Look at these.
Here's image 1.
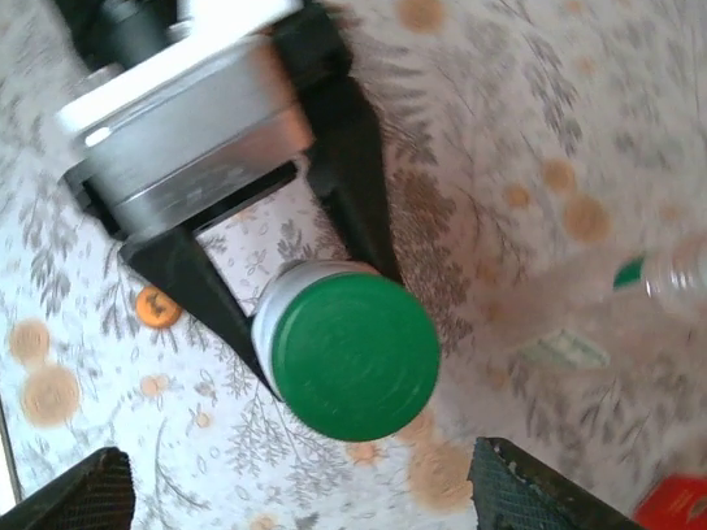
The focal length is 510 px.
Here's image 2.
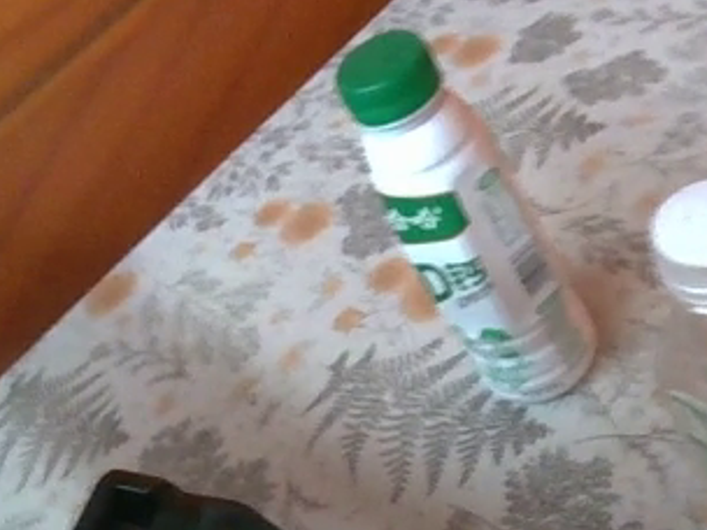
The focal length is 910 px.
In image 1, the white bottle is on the right.
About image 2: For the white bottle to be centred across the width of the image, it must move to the left.
